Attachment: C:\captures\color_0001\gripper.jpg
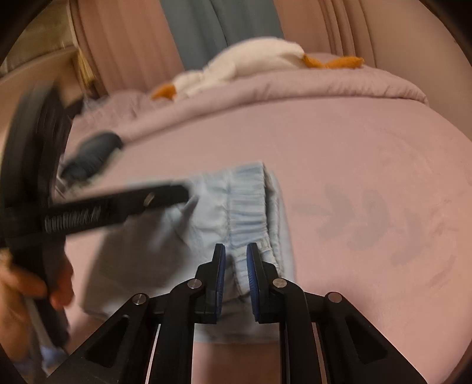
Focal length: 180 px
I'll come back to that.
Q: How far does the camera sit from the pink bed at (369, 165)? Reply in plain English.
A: The camera is 20.1 cm from the pink bed at (369, 165).
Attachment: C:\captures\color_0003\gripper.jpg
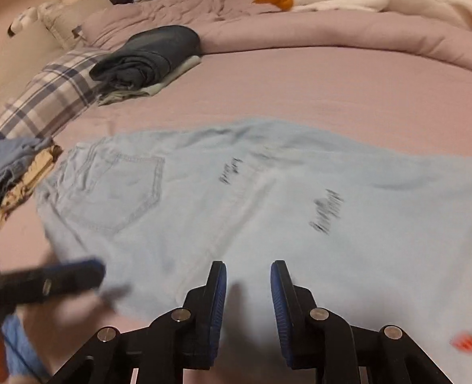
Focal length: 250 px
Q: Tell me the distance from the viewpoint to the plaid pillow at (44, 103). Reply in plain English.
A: I'd estimate 49.1 cm.
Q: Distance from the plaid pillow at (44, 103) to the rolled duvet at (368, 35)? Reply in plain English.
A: That's roughly 78.7 cm.
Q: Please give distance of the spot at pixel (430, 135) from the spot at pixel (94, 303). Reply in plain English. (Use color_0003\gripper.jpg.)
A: It comes to 36.2 cm.
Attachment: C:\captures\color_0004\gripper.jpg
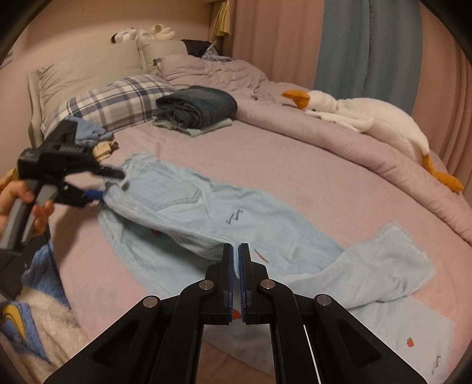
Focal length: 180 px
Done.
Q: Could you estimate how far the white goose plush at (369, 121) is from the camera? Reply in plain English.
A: That's 48.5 cm.
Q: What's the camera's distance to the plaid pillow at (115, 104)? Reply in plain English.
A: Around 48.6 cm.
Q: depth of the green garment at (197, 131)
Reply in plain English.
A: Roughly 50.3 cm from the viewpoint.
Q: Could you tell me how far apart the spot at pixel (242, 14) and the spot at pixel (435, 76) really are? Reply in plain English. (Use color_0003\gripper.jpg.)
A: Around 67.6 cm, point to point.
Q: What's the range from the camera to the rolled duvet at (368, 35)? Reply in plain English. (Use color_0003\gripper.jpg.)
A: The rolled duvet at (368, 35) sits about 36.8 cm away.
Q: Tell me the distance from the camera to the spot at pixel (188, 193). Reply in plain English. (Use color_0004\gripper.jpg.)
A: Close to 25.1 cm.
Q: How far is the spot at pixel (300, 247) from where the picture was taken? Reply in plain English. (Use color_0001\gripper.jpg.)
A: Its depth is about 16.0 cm.
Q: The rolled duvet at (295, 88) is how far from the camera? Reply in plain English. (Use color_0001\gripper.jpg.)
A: It's roughly 42.9 cm from the lens.
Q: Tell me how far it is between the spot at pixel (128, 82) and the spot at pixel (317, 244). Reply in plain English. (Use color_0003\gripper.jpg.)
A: Looks like 48.9 cm.
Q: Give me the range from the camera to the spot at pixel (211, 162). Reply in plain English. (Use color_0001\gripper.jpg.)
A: About 31.2 cm.
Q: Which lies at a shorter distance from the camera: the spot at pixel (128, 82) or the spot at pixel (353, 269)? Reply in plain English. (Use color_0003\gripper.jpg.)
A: Going with the spot at pixel (353, 269).
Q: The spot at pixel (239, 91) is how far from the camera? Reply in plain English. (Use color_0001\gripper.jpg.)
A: Roughly 47.2 cm from the viewpoint.
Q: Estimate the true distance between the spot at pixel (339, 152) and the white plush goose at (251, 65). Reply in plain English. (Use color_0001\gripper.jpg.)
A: Best guess: 53.4 cm.
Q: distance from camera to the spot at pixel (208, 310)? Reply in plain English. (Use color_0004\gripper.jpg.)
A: I'd say 6.6 cm.
